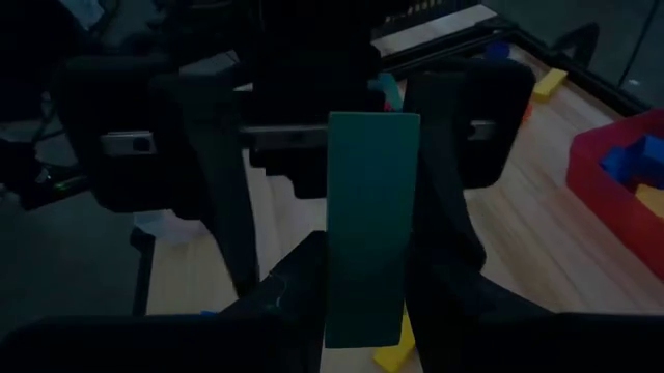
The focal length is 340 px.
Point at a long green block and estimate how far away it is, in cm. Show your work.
Position in the image: (371, 138)
Endpoints: (327, 229), (409, 231)
Size in pixels = sqrt((409 - 327)**2 + (231 - 229)**2) = 82 px
True size ~ 2.3 cm
Distance from the camera = focal length * true size / size in pixels = 340 * 2.3 / 82 = 9.5 cm
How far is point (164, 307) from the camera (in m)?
0.442
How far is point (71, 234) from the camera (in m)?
1.756
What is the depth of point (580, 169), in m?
0.392
